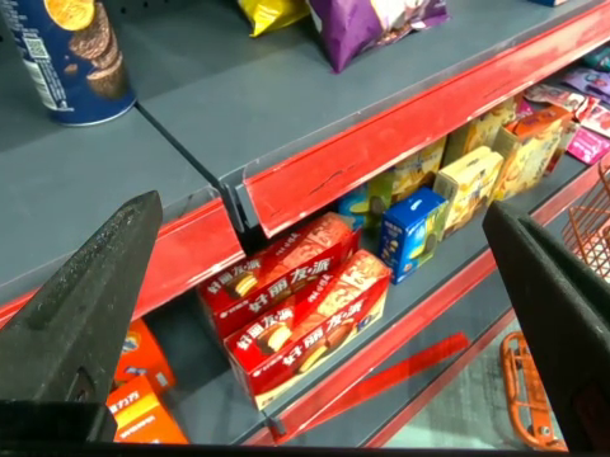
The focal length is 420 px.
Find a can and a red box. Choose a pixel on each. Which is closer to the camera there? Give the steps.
Can: at (65, 38), depth ≈ 25.9 cm
Red box: at (305, 329), depth ≈ 52.1 cm
Compare the depths: 25.9 < 52.1
Closer: can
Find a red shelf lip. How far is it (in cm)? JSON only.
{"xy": [294, 188], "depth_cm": 27.5}
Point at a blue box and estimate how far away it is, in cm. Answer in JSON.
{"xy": [412, 226], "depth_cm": 60.6}
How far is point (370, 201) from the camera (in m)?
0.738
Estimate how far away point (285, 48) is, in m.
0.377
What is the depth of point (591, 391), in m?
0.080
